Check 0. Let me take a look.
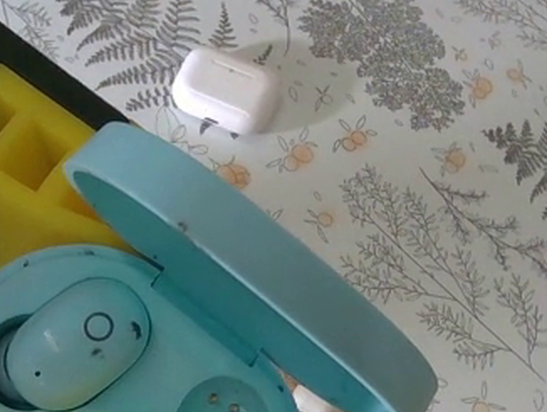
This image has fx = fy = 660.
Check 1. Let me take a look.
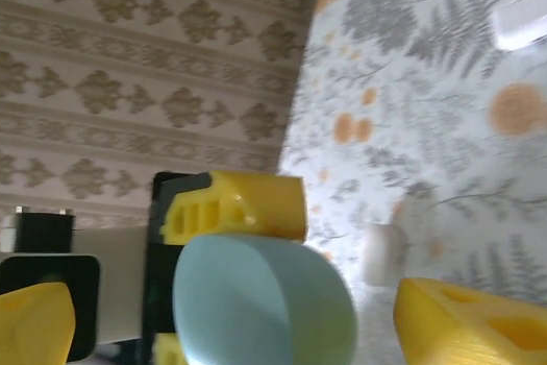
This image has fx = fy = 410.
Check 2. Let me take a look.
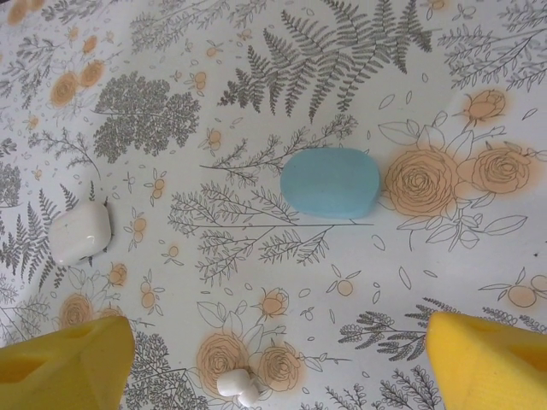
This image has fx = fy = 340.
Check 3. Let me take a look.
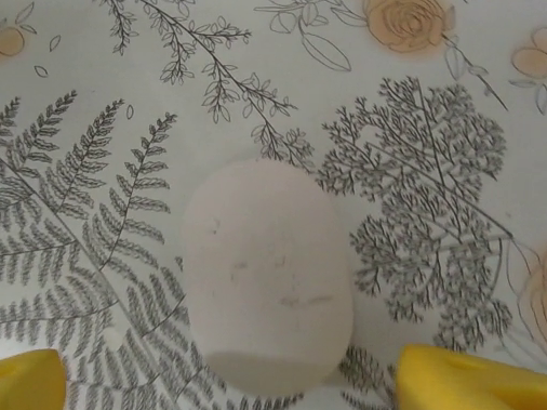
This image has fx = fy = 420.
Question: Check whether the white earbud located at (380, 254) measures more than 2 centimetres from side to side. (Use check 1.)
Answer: yes

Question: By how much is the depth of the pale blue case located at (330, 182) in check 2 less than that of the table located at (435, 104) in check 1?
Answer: 18.5 centimetres

